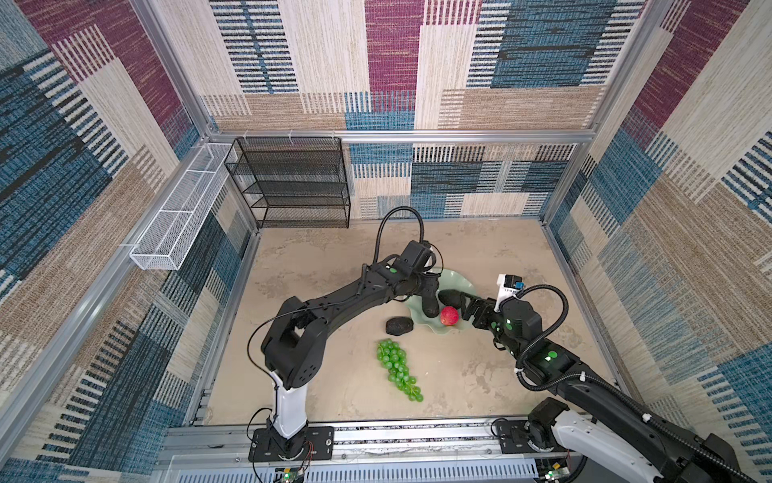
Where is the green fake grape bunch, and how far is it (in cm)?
(391, 356), 83.9 cm
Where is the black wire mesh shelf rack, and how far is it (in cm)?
(286, 182), 112.3 cm
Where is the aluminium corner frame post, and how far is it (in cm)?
(567, 180), 111.0 cm
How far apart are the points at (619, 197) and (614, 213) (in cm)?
5.0
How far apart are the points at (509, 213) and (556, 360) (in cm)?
79.6
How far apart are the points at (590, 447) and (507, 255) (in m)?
0.663
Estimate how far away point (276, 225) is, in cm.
123.1
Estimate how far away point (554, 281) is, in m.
1.057
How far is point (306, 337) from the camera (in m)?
0.481
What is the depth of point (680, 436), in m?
0.434
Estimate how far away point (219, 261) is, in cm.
102.5
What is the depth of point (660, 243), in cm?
74.6
